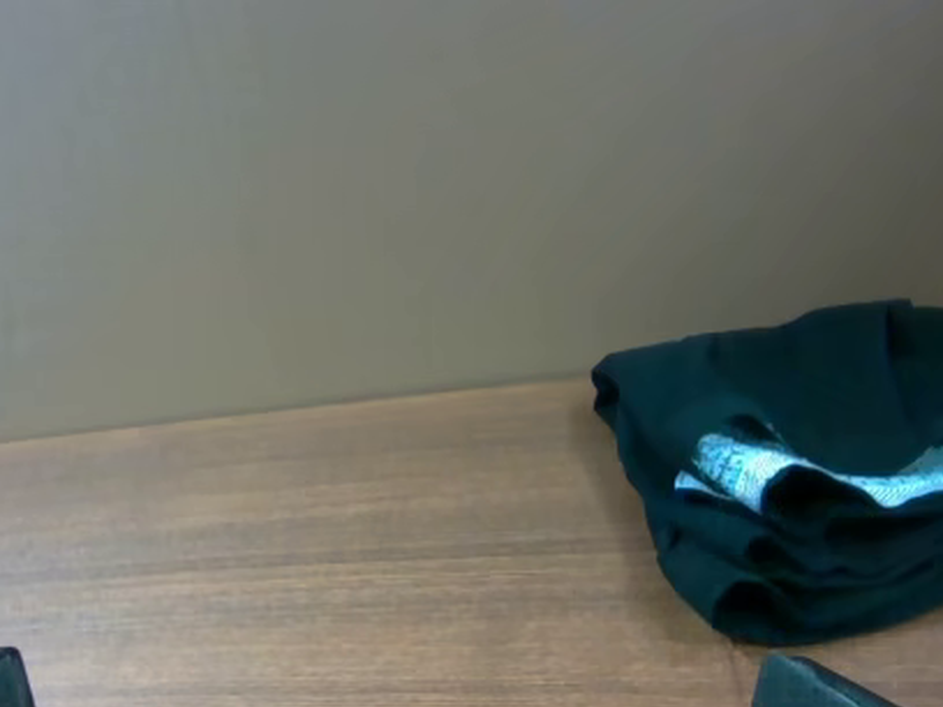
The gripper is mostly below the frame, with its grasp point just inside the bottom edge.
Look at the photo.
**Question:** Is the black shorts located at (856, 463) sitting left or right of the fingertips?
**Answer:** right

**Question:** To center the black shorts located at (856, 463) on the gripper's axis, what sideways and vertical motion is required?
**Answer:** 22.9 cm to the right, 11.2 cm down

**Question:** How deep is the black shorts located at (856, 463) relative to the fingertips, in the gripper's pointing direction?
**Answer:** 26.9 cm

